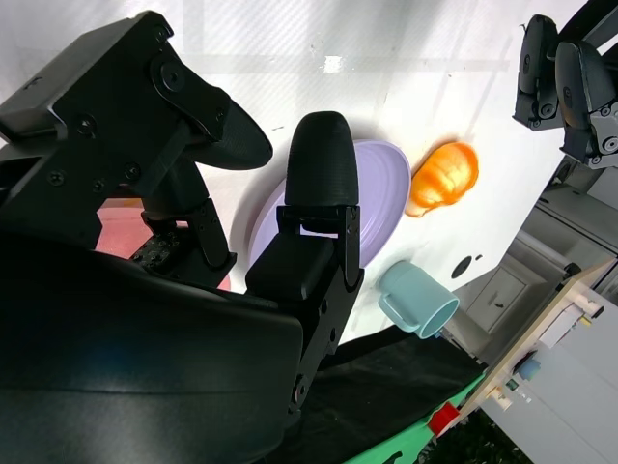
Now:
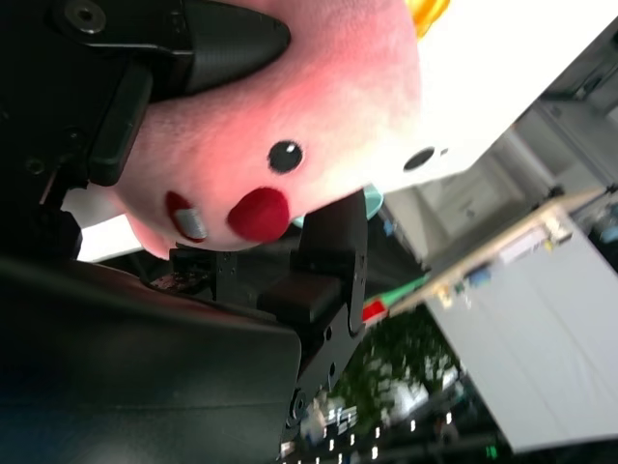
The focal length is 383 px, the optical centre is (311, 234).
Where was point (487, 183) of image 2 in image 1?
[506, 275]
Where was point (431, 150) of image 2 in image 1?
[469, 258]
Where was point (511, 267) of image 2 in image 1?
[555, 350]
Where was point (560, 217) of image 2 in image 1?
[585, 292]
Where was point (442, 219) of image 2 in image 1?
[474, 317]
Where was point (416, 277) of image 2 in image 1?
[477, 374]
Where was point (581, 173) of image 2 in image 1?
[587, 249]
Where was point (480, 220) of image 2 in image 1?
[510, 311]
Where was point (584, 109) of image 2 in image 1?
[566, 192]
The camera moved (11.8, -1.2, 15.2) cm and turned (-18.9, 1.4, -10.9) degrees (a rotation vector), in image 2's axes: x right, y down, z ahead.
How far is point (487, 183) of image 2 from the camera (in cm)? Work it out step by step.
Match in image 1: (506, 275)
Lens distortion: small
With the camera's turn undone = (506, 275) rotated by (18.9, -1.4, 10.9) degrees = (496, 184)
Shift in x = 496 - 487 = 9 px, too small to triangulate
Estimated depth ≈ 199.0 cm
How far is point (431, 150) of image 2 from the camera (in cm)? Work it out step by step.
Match in image 1: (469, 258)
Lens distortion: small
With the camera's turn undone = (469, 258) rotated by (18.9, -1.4, 10.9) degrees = (466, 160)
Shift in x = 466 - 431 = 35 px
Pixels from centre = 466 - 311 = 155 px
Depth = (focal length × move right - pixels from centre × move ahead) / shift = (383 × 11.8 - 155 × 15.2) / 35 = (4519.4 - 2356) / 35 = 2163.4 / 35 = 61.8 cm
